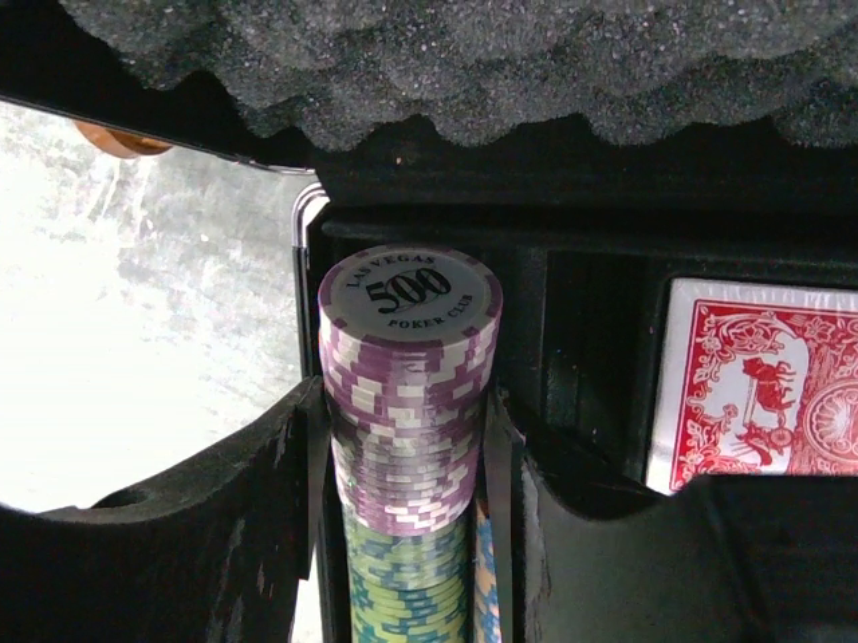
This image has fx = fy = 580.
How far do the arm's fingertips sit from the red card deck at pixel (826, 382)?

~0.101 m

